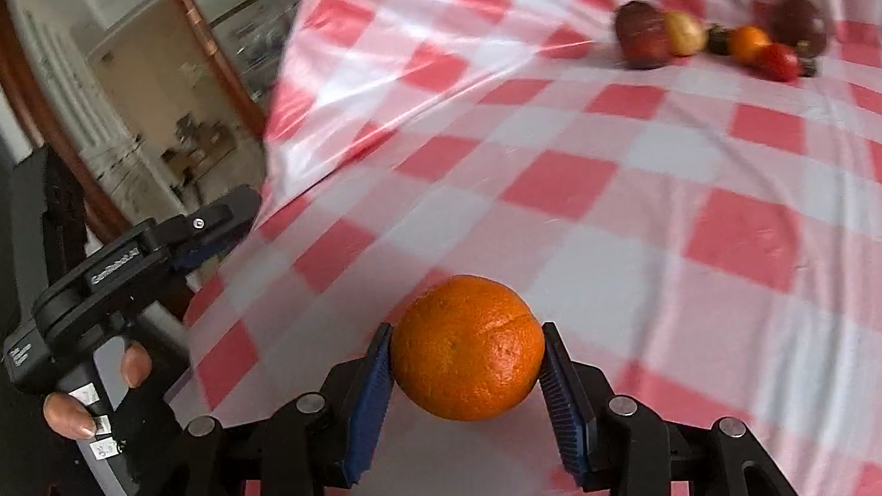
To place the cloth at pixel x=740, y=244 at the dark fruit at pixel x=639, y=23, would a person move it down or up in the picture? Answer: up
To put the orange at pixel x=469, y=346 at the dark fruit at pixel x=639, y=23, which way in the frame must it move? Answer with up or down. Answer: up
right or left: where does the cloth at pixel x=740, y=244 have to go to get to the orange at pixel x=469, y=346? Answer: left
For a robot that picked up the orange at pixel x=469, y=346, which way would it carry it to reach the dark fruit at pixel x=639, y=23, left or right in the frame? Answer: right
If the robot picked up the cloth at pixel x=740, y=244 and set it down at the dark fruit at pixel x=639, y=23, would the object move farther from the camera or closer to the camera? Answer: farther
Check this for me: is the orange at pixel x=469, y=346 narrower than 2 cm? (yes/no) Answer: No
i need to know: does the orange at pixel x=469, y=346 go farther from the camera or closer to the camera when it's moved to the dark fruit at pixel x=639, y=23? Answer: farther
